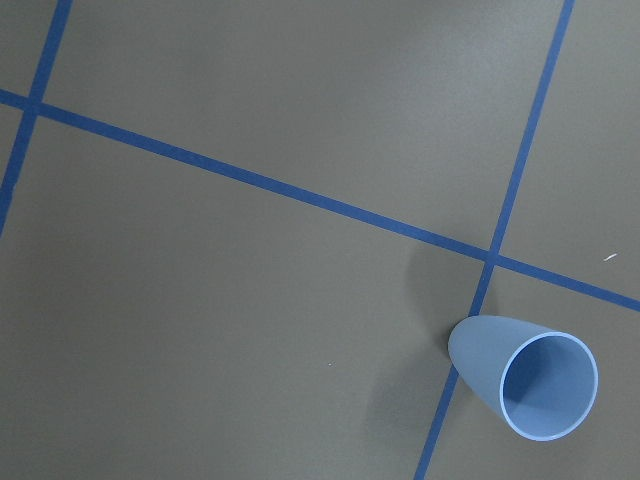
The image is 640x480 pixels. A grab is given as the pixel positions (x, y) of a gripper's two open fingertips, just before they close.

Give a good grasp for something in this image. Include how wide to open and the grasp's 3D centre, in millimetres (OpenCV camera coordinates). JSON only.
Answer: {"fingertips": [[496, 423], [553, 321]], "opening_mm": 90, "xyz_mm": [158, 100, 358]}

